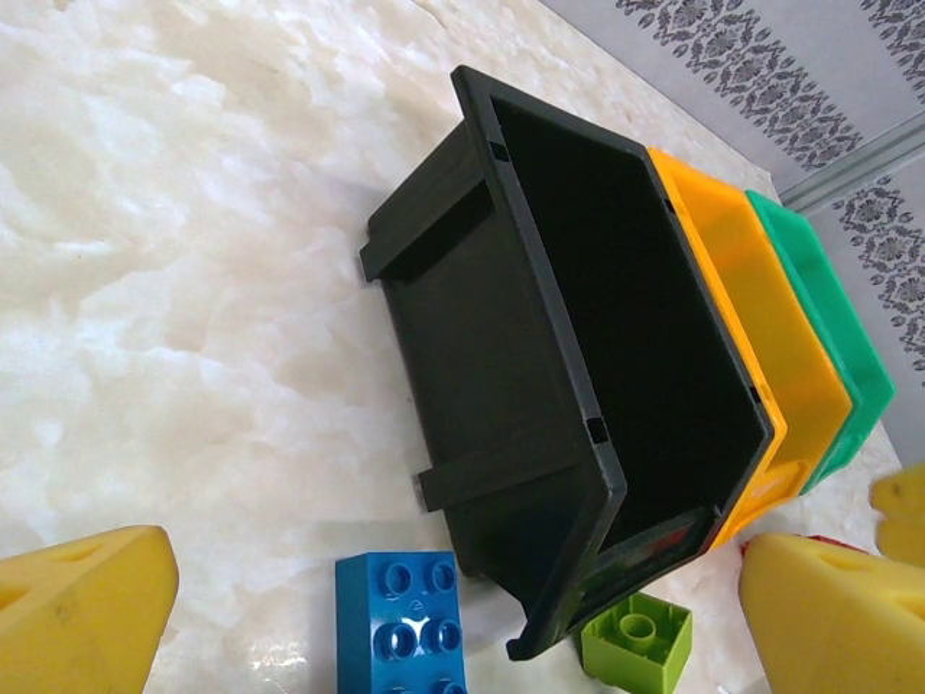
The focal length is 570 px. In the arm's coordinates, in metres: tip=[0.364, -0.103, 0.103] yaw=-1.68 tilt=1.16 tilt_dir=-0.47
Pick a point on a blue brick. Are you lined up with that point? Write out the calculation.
Blue brick: pixel (399, 635)
Going straight down, the gripper lands at: (246, 618)
Error right in the image: about 0.037 m
Error up in the image: about -0.003 m
Image right, in the arm's axes = (cos(yaw), sin(yaw)) = (cos(-1.68), sin(-1.68)) = (-0.109, -0.994)
Image up, in the arm's axes = (-sin(yaw), cos(yaw)) = (0.994, -0.109)
Move = error right * image right + error up * image up = 0.037 * (-0.109, -0.994) + (-0.003) * (0.994, -0.109) = (-0.007, -0.036) m
Target = tip + move = (0.364, -0.103) + (-0.007, -0.036) = (0.357, -0.139) m
Distance to move = sqrt((-0.007)^2 + (-0.036)^2) = 0.037 m
Lined up (within 0.02 m)? 0.037 >= 0.02, so no
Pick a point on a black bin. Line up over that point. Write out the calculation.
Black bin: pixel (596, 422)
Going straight down, the gripper lands at: (246, 618)
Error right in the image: about 0.053 m
Error up in the image: about 0.044 m
Image right, in the arm's axes = (cos(yaw), sin(yaw)) = (cos(-1.68), sin(-1.68)) = (-0.109, -0.994)
Image up, in the arm's axes = (-sin(yaw), cos(yaw)) = (0.994, -0.109)
Move = error right * image right + error up * image up = 0.053 * (-0.109, -0.994) + 0.044 * (0.994, -0.109) = (0.038, -0.057) m
Target = tip + move = (0.364, -0.103) + (0.038, -0.057) = (0.402, -0.160) m
Distance to move = sqrt(0.038^2 + (-0.057)^2) = 0.069 m
Lined up to begin with (within 0.02 m)? 0.069 >= 0.02, so no
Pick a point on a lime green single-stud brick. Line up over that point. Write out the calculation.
Lime green single-stud brick: pixel (638, 644)
Going straight down, the gripper lands at: (246, 618)
Error right in the image: about 0.136 m
Error up in the image: about 0.001 m
Image right, in the arm's axes = (cos(yaw), sin(yaw)) = (cos(-1.68), sin(-1.68)) = (-0.109, -0.994)
Image up, in the arm's axes = (-sin(yaw), cos(yaw)) = (0.994, -0.109)
Move = error right * image right + error up * image up = 0.136 * (-0.109, -0.994) + 0.001 * (0.994, -0.109) = (-0.014, -0.135) m
Target = tip + move = (0.364, -0.103) + (-0.014, -0.135) = (0.350, -0.238) m
Distance to move = sqrt((-0.014)^2 + (-0.135)^2) = 0.136 m
Lined up to begin with (within 0.02 m)? 0.136 >= 0.02, so no
